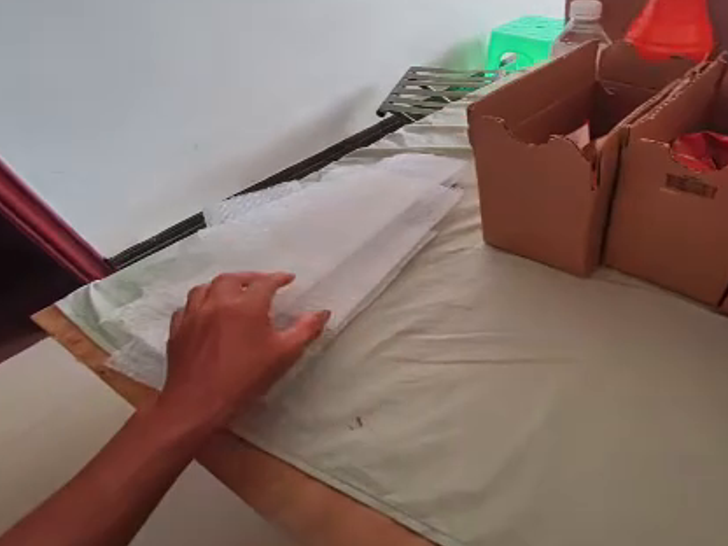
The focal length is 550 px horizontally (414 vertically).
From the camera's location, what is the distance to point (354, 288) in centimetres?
50.0

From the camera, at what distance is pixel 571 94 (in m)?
0.455

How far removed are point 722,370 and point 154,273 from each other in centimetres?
50.6

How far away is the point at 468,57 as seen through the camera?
151.4 centimetres

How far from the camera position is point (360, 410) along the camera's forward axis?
433mm

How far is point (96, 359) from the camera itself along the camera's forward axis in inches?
21.27

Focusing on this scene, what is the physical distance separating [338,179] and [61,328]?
29.3 centimetres

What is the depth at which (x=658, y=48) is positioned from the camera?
42.3 centimetres

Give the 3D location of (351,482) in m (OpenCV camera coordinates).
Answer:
(-0.001, 0.168, 0.400)

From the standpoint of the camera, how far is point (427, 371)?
441 mm

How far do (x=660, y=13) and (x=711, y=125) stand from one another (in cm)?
15.7

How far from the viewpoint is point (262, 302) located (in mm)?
431

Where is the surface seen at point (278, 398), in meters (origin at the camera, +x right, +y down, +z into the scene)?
(-0.054, 0.114, 0.459)

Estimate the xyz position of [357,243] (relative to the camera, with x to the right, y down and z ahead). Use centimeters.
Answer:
(-0.4, -3.6, 51.7)

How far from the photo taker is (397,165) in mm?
622

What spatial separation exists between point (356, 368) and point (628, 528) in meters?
0.225
